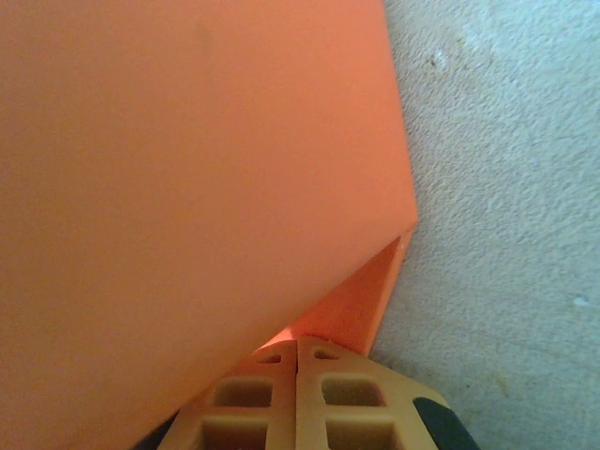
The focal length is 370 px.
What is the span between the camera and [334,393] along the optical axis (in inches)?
2.87

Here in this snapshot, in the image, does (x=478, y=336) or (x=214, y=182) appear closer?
(x=214, y=182)

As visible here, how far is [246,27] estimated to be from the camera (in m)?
0.04

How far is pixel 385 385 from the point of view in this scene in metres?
0.07

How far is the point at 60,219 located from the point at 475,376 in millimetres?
71

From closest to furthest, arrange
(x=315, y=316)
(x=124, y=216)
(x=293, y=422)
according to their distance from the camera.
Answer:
1. (x=124, y=216)
2. (x=293, y=422)
3. (x=315, y=316)

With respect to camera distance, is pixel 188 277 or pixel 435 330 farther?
pixel 435 330

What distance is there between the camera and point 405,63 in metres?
0.06

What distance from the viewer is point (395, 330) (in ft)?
0.25

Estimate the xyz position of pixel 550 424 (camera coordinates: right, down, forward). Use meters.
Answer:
(0.043, 0.034, 0.062)

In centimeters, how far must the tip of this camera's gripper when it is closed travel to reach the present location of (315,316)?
1.4

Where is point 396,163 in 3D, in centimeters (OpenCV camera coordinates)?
(1.7, -1.0, 6.3)

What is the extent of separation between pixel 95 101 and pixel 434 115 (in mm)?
52

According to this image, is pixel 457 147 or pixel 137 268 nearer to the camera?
pixel 137 268

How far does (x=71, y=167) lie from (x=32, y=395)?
2.1 cm

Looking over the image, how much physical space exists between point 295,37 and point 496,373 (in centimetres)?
6.5

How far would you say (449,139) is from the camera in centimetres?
6.2

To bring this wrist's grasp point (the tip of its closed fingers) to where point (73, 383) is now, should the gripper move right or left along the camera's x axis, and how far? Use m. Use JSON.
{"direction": "left", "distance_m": 0.022}

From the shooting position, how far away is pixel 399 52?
64 millimetres

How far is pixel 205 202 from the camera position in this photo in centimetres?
4.2

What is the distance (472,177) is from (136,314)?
0.05 metres

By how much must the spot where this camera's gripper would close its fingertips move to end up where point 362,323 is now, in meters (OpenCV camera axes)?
(0.013, -0.012, -0.015)

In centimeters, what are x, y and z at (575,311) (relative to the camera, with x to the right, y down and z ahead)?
(4.3, 1.4, 5.6)

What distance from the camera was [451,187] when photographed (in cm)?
6.4

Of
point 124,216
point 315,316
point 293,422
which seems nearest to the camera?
point 124,216
